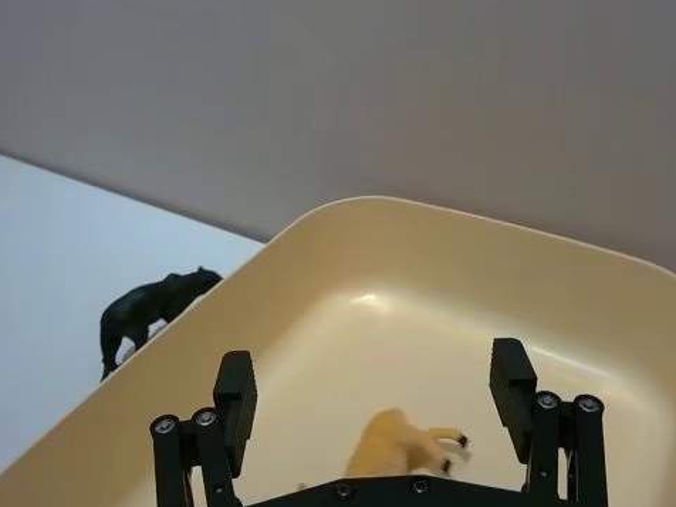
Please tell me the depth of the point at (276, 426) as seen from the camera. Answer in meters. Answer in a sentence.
The point at (276, 426) sits 0.343 meters from the camera.

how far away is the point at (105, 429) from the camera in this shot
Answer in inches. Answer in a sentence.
From the viewpoint of this photo, the point at (105, 429) is 11.5 inches away.

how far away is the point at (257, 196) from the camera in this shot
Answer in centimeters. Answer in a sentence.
The distance from the camera to the point at (257, 196) is 47.0 centimeters.

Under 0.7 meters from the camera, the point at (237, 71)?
Yes

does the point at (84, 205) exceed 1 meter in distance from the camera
No

